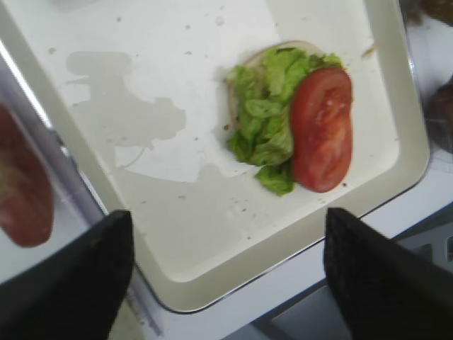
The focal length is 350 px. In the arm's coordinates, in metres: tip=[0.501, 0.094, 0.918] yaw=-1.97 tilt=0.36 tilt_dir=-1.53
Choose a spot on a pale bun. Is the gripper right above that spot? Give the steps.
Pale bun: at (308, 47)
Where the gripper would land: (166, 153)
Error right in the picture: about 0.104 m
Error up in the picture: about 0.072 m
Picture right, in the arm's axes = (cos(yaw), sin(yaw)) = (cos(-1.97), sin(-1.97)) = (-0.389, -0.921)
Picture up, in the arm's axes = (-sin(yaw), cos(yaw)) = (0.921, -0.389)
Move = error right * picture right + error up * picture up = 0.104 * (-0.389, -0.921) + 0.072 * (0.921, -0.389) = (0.026, -0.124) m
Target = tip + move = (0.501, 0.094) + (0.026, -0.124) = (0.527, -0.030) m
Length of the move = sqrt(0.026^2 + (-0.124)^2) = 0.127 m
Lined up (within 0.02 m)? 0.127 >= 0.02, so no
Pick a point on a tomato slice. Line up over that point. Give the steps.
Tomato slice: at (321, 127)
Where the gripper would land: (166, 153)
Error right in the picture: about 0.101 m
Error up in the picture: about 0.018 m
Picture right, in the arm's axes = (cos(yaw), sin(yaw)) = (cos(-1.97), sin(-1.97)) = (-0.389, -0.921)
Picture up, in the arm's axes = (-sin(yaw), cos(yaw)) = (0.921, -0.389)
Move = error right * picture right + error up * picture up = 0.101 * (-0.389, -0.921) + 0.018 * (0.921, -0.389) = (-0.023, -0.100) m
Target = tip + move = (0.501, 0.094) + (-0.023, -0.100) = (0.478, -0.006) m
Length of the move = sqrt((-0.023)^2 + (-0.100)^2) = 0.103 m
Lined up before moving (within 0.02 m)? 0.103 >= 0.02, so no
